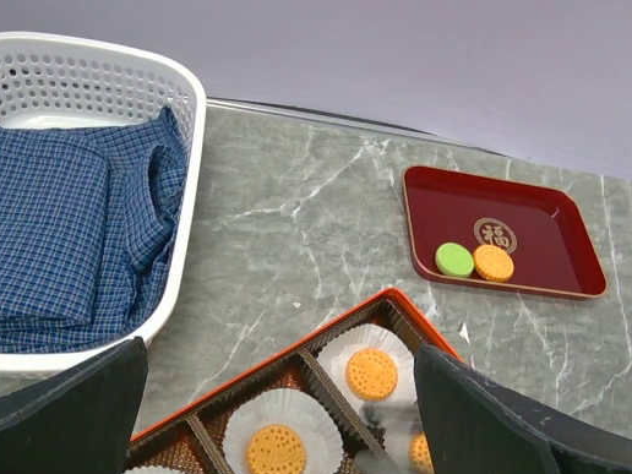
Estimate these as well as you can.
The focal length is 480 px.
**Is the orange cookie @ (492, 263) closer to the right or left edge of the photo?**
right

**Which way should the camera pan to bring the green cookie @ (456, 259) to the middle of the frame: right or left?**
right

